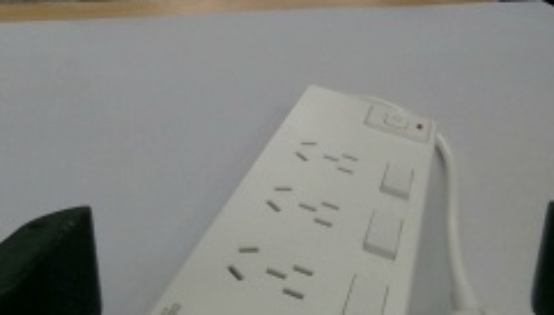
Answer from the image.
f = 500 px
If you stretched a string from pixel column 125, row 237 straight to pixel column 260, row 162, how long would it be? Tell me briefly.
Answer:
Around 7.4 cm.
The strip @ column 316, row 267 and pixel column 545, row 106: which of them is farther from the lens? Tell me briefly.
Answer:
Probably pixel column 545, row 106.
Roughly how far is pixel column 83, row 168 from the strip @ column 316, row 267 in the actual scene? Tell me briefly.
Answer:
Estimated: 14.0 cm.
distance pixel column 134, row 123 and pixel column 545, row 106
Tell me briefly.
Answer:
Approximately 32.6 cm.
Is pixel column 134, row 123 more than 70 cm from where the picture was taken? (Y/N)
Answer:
N.
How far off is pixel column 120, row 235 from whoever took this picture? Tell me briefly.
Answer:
Roughly 22.7 cm from the viewpoint.
